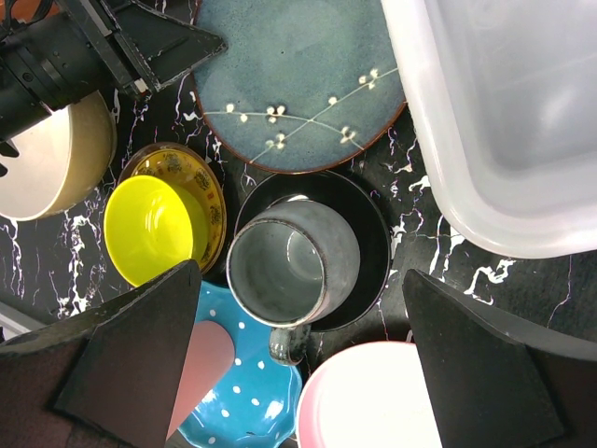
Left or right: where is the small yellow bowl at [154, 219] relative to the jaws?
left

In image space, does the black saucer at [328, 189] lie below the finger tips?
no

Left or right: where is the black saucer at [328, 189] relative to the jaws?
right

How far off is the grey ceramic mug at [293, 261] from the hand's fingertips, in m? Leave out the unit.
0.199

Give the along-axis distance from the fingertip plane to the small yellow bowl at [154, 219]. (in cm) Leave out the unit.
18.0

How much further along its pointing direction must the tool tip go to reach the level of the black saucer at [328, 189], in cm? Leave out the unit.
14.5

